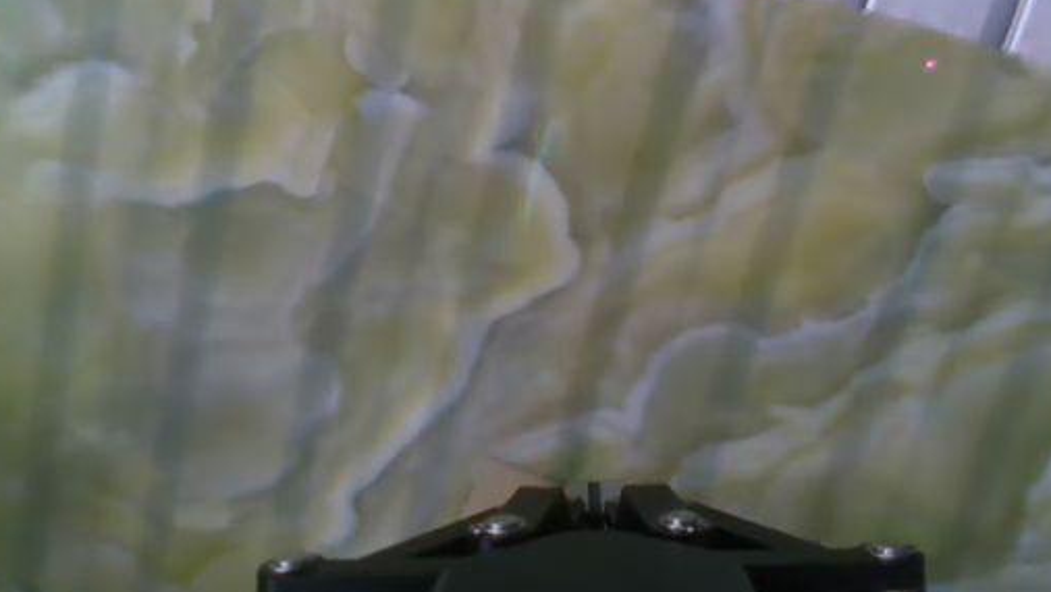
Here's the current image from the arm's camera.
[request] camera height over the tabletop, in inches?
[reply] roughly 10.4 inches
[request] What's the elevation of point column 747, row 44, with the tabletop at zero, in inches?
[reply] roughly 0.0 inches
